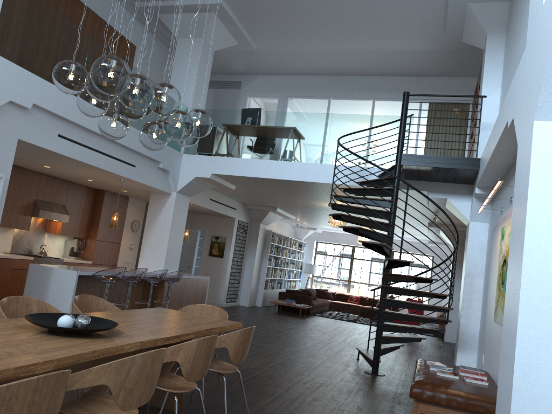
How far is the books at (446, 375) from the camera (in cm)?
519.1
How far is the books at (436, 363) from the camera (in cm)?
577.5
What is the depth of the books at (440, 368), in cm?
545.9
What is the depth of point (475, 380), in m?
5.059
